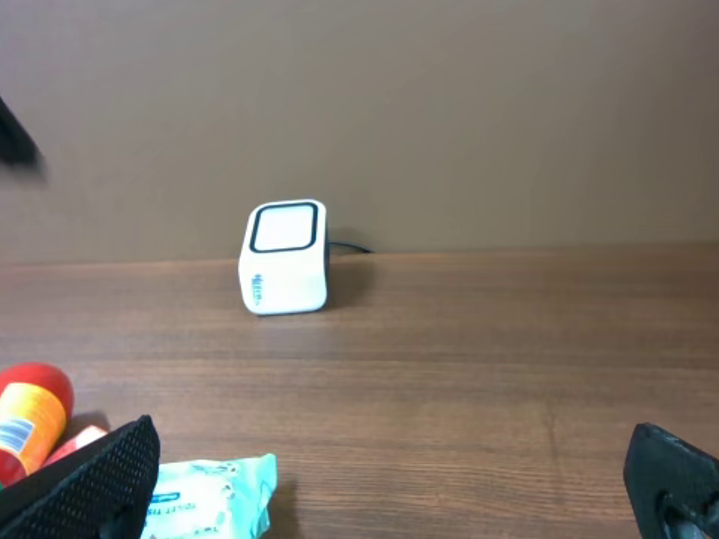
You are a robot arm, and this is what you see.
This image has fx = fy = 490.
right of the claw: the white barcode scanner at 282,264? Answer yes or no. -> No
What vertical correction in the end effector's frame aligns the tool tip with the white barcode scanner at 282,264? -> 13.3 cm down
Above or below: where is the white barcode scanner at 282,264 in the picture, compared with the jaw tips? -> Above
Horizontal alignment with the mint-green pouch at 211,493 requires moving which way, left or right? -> Left
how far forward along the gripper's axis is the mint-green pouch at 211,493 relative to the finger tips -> 12.4 cm
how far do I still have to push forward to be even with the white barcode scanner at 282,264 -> 38.4 cm
